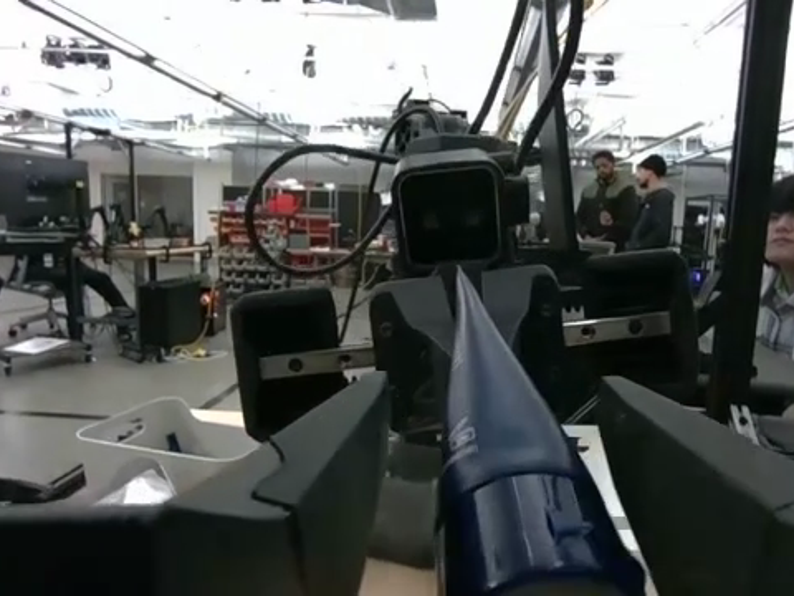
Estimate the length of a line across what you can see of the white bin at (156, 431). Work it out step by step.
Physical size: about 14.8 cm
Edges: (86, 477), (220, 425)
Size in the image = sqrt((220 - 86)^2 + (477 - 425)^2) = 144 px
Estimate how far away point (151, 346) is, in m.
3.886
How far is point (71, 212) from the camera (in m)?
3.804
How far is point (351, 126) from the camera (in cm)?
472.4
